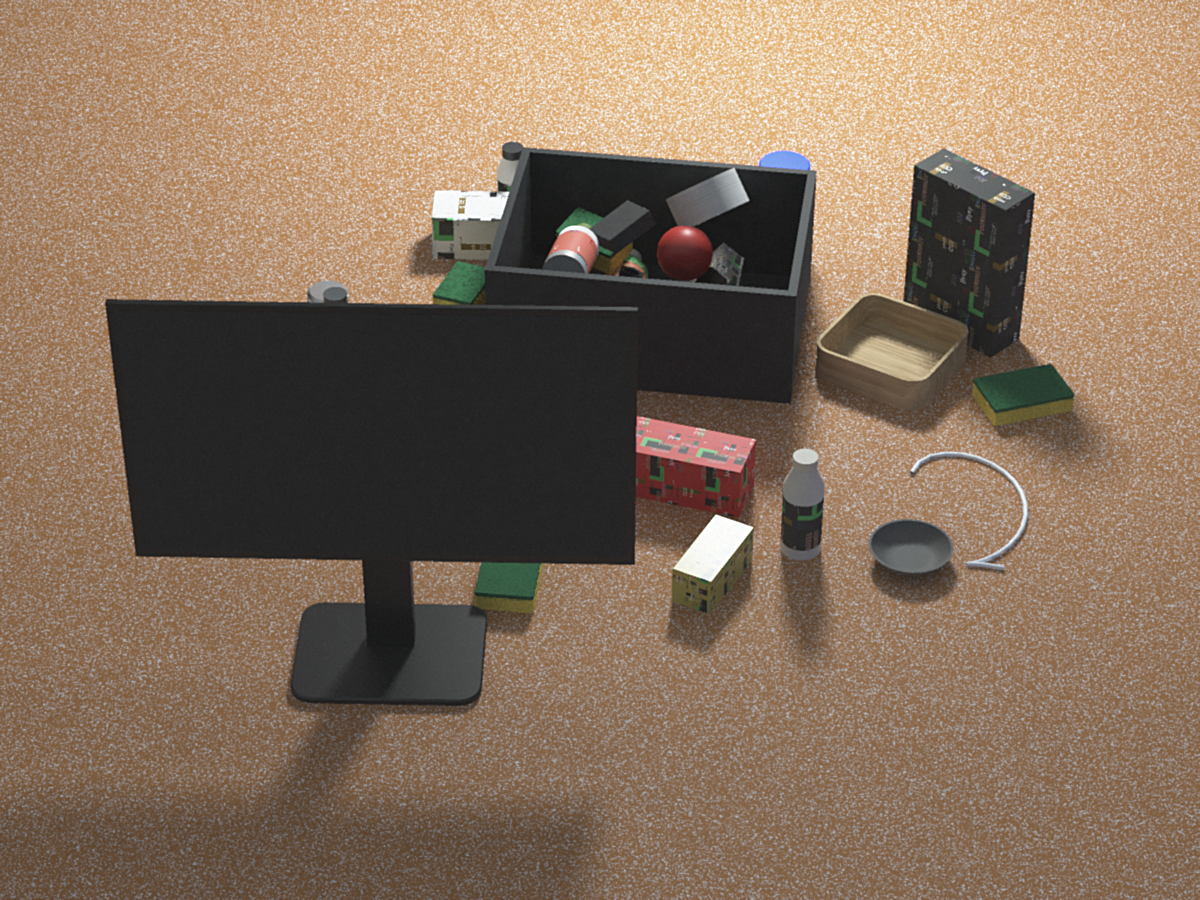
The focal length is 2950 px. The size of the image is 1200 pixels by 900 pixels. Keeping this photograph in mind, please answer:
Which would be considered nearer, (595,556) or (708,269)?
(595,556)

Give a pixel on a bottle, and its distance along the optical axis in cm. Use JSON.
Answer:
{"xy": [573, 250], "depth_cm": 383.1}

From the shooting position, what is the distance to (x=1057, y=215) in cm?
418.8

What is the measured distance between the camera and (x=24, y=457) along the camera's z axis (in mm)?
3739

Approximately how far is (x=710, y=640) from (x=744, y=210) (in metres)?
0.774

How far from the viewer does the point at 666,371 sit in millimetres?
3830

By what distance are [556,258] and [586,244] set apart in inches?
2.43

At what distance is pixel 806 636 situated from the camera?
11.386 feet

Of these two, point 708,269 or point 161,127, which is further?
point 161,127

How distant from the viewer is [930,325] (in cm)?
392.4

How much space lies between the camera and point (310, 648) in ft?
11.274

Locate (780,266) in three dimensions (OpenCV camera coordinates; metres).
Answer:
(0.248, -0.252, 4.053)

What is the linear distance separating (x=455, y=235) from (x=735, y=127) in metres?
0.534

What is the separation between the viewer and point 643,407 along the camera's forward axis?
12.551ft

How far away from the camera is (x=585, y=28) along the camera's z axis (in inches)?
181.38

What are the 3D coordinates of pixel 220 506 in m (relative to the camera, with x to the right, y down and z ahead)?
(-0.425, 0.063, 3.304)

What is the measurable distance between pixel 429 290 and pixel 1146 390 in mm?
975
